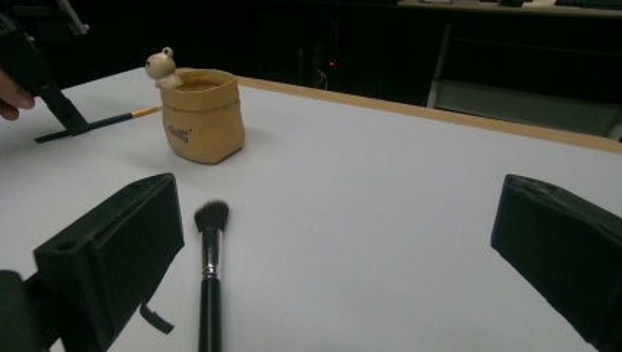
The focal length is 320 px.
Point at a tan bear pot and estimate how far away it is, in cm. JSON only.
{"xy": [201, 109], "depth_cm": 29.3}
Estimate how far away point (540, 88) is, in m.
1.359
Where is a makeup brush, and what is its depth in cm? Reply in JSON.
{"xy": [210, 216], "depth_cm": 23.7}
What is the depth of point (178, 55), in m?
1.409
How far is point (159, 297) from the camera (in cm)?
19.5
